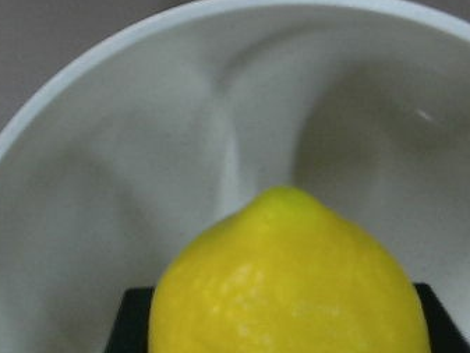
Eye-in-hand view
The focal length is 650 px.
1. Is the gap between the fingertips and the lemon at (290,307) smaller than 3 in?
Yes.
